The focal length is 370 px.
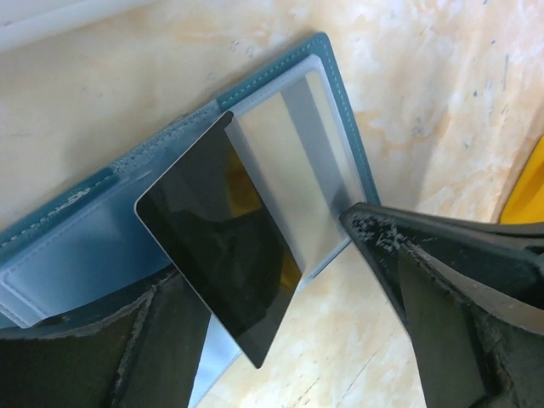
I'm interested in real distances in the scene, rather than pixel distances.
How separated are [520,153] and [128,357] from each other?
0.323 m

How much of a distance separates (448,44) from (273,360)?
20.3cm

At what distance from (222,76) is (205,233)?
0.195ft

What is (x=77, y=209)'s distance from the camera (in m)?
0.127

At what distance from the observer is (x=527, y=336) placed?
60mm

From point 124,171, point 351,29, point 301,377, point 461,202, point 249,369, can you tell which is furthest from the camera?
point 461,202

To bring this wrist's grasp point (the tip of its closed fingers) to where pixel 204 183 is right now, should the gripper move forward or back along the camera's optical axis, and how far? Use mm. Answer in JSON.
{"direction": "back", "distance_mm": 21}

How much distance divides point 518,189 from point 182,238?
293 mm

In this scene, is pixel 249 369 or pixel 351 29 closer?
pixel 351 29

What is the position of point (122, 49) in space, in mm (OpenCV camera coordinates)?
(-48, -50, 122)

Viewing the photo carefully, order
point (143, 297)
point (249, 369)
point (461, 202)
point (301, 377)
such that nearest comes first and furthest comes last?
1. point (143, 297)
2. point (249, 369)
3. point (301, 377)
4. point (461, 202)

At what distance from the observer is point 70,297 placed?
0.435ft

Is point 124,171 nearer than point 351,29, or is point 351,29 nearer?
point 124,171

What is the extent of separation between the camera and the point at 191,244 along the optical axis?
123 mm

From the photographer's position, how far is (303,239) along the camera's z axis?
18.2 cm

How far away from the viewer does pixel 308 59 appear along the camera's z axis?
0.158 m

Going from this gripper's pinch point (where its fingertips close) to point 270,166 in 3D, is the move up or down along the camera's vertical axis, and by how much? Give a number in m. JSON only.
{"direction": "up", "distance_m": 0.036}

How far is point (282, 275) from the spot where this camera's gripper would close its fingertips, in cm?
2.7

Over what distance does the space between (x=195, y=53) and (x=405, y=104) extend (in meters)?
0.120

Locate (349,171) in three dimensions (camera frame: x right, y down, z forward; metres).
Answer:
(0.041, -0.017, 0.188)

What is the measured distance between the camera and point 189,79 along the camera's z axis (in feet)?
0.443

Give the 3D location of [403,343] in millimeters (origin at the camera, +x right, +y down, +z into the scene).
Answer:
(97, 103, 263)

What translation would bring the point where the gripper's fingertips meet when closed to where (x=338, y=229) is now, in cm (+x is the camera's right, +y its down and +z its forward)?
(2.3, -0.6, 4.6)

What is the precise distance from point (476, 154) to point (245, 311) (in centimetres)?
20.3

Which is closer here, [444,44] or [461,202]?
[444,44]

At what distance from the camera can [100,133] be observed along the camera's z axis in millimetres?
125

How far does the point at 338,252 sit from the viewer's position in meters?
0.200
